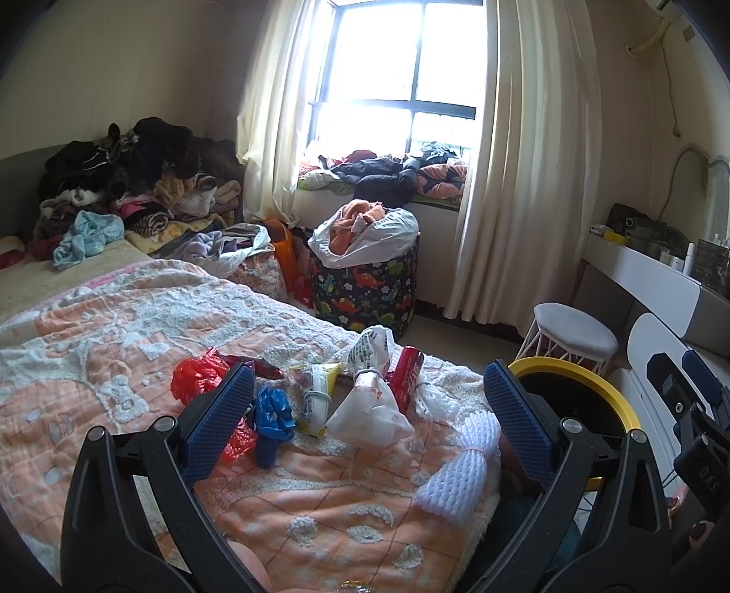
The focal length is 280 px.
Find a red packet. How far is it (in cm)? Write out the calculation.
Pixel: (407, 377)
Endpoints: (388, 373), (416, 383)
Apparent size = √((416 − 388)² + (383 − 373)²) = 30 px
Real size ≈ 3.5 cm
Distance from the camera = focal length × real size ÷ apparent size = 280 × 3.5 ÷ 30 = 32.7 cm
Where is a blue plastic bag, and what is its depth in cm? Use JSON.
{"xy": [271, 412], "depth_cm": 24.6}
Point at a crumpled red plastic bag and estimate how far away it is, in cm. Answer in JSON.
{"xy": [199, 377], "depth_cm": 23.5}
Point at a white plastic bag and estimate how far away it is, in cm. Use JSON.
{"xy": [371, 405], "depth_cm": 24.3}
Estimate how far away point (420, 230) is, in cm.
147.3
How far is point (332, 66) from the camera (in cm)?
202.3
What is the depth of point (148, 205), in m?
1.175
